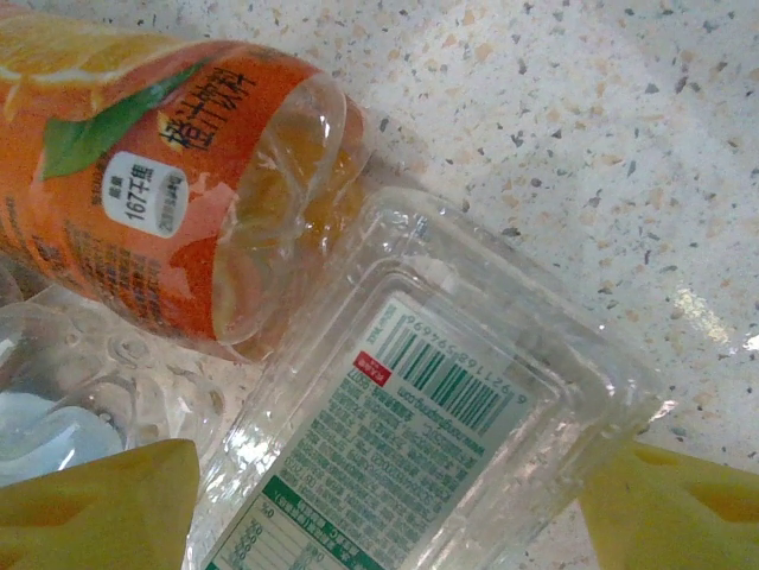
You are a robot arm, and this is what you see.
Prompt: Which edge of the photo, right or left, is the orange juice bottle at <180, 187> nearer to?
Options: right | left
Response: left

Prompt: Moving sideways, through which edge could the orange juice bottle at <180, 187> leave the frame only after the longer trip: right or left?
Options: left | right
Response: right

